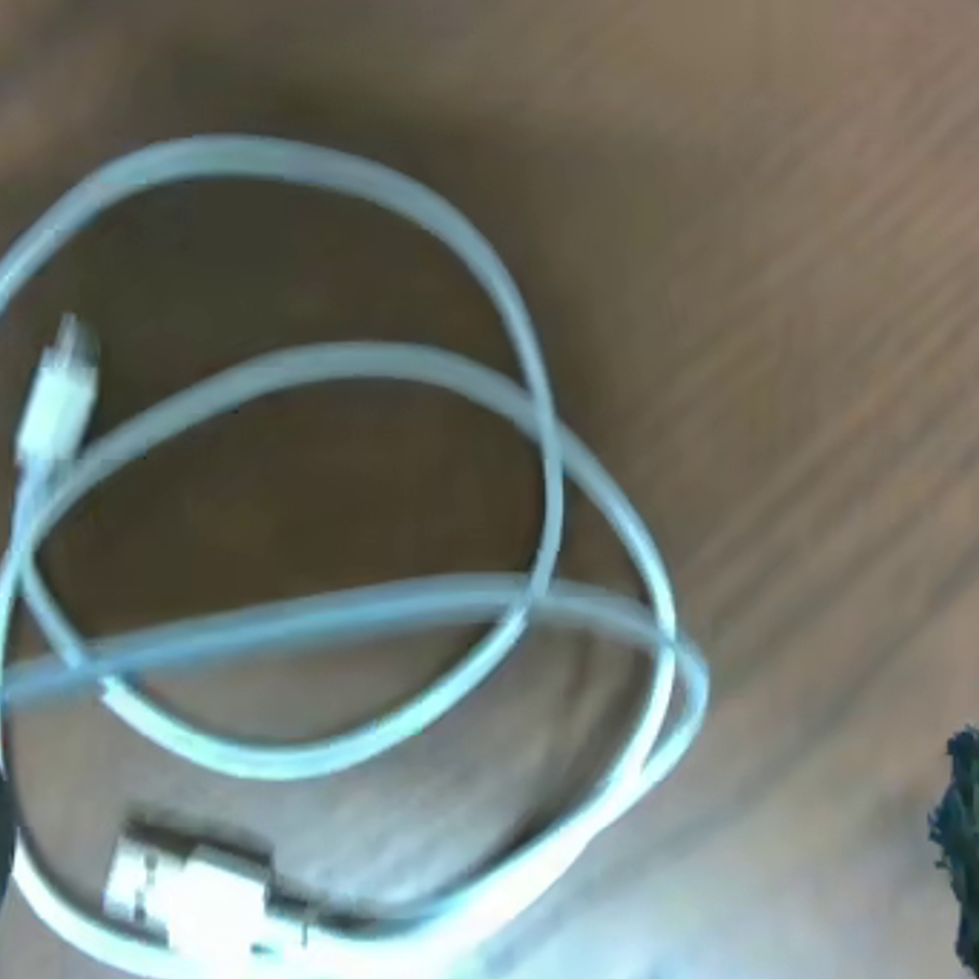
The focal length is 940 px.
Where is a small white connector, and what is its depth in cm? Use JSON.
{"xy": [61, 397], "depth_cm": 15.7}
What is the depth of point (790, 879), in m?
0.16
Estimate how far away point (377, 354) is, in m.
0.16
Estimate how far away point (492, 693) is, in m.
0.16
